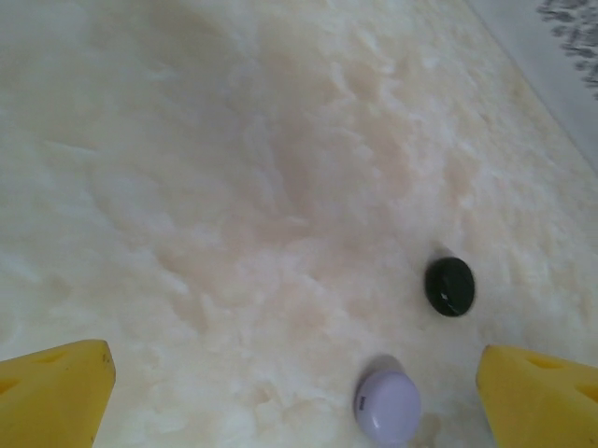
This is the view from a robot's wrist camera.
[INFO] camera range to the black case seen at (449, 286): 11.3 inches
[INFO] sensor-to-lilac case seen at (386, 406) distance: 9.3 inches
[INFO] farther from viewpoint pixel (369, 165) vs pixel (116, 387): pixel (369, 165)
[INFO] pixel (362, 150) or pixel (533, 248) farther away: pixel (533, 248)
